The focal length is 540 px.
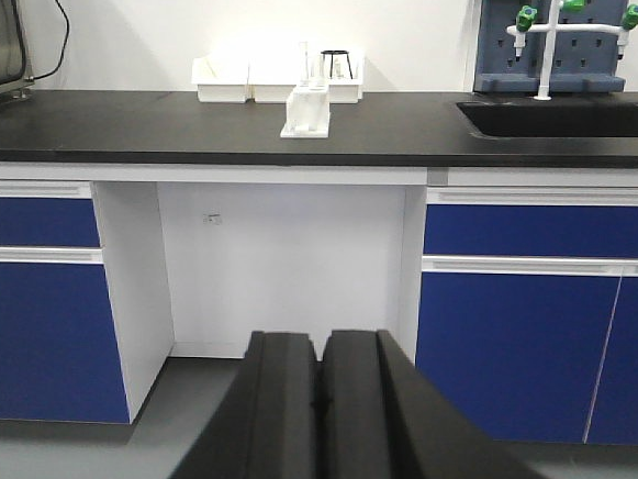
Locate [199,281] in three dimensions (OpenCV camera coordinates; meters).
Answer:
(-0.339, 0.120, 1.548)

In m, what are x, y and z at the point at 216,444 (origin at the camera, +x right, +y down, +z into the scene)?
(-0.014, 0.029, 0.077)

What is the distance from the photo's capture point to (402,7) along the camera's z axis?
1.574 metres

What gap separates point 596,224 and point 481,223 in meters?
0.213

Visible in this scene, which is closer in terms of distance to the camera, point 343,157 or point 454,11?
point 343,157

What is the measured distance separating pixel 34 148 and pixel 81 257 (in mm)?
239

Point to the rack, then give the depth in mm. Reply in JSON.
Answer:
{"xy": [308, 111], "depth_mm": 1112}

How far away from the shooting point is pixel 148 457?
1.318 meters

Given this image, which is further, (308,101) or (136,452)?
(136,452)

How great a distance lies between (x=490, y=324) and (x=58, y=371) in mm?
966

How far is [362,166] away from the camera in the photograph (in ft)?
3.320

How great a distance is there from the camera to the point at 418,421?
0.081m

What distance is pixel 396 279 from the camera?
149.8cm

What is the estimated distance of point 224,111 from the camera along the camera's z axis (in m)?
1.376

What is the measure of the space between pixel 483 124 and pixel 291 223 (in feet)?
1.917

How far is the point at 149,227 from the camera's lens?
1406 millimetres

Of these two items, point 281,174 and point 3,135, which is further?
point 3,135

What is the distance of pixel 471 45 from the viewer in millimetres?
1600
